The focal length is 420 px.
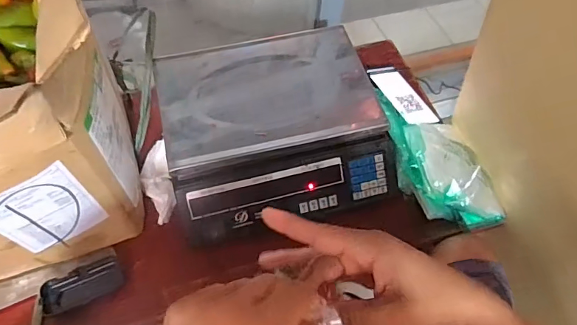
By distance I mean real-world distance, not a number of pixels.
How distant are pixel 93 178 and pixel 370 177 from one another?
1.326 feet

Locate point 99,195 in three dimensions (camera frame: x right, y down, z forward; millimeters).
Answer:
(-249, 43, 560)

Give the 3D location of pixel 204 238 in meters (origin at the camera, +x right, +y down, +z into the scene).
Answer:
(-0.129, 0.115, 0.647)

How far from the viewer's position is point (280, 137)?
0.642 metres

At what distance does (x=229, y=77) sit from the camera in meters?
0.681

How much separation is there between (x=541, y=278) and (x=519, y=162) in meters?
0.179

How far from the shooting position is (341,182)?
0.671m

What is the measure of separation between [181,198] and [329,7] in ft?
1.642

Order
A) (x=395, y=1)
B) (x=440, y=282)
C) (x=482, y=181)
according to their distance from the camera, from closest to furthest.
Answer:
(x=440, y=282)
(x=482, y=181)
(x=395, y=1)

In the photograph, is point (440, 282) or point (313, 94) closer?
point (440, 282)

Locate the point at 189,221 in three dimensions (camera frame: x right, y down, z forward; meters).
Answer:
(-0.147, 0.088, 0.633)

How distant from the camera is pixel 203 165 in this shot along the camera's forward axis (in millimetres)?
626

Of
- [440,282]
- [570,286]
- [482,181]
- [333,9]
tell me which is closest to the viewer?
[440,282]

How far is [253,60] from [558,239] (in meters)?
0.516

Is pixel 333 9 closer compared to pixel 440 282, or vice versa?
pixel 440 282

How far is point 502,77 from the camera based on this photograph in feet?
1.930

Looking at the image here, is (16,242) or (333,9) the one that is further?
(333,9)

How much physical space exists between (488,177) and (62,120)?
628mm

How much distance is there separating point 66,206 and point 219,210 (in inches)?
8.09

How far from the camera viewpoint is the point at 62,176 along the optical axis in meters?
0.481

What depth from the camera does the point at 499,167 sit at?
664 mm

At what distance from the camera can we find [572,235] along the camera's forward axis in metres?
0.542

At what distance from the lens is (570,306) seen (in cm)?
57.8
